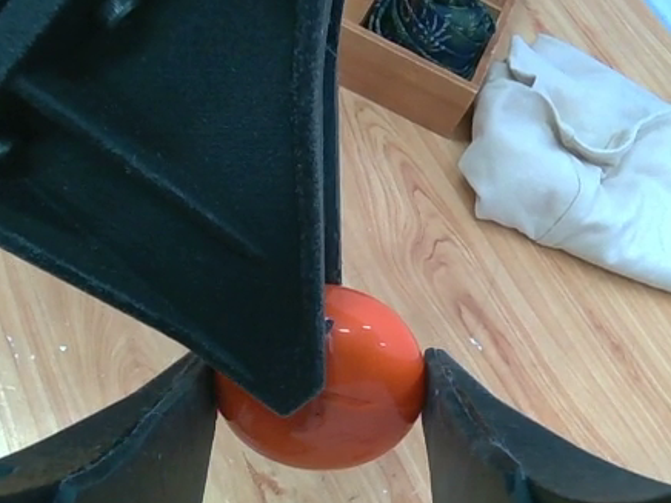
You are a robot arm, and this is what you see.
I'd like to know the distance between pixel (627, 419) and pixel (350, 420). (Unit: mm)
296 mm
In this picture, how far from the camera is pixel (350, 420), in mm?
131 mm
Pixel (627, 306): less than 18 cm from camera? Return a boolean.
False
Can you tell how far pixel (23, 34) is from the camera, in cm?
7.8 cm
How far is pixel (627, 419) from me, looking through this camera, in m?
0.359 m
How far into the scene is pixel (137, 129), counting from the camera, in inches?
3.8 in
